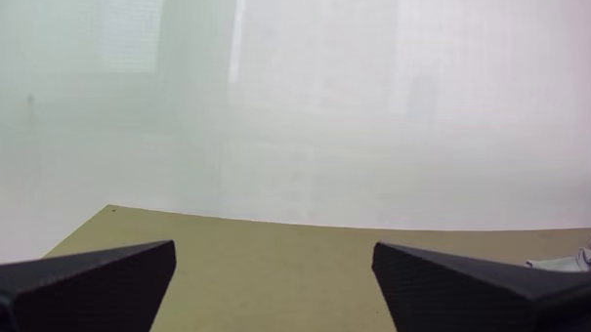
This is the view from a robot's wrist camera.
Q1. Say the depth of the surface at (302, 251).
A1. Its depth is about 47.8 cm.

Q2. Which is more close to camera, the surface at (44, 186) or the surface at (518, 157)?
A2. The surface at (44, 186) is closest.

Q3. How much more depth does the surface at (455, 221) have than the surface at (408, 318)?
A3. The surface at (455, 221) is farther by 54.9 cm.

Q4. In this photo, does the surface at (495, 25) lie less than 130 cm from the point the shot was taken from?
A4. Yes.

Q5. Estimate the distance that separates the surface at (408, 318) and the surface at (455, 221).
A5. Close to 62.8 cm.

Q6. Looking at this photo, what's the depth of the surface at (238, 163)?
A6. 56.3 cm.

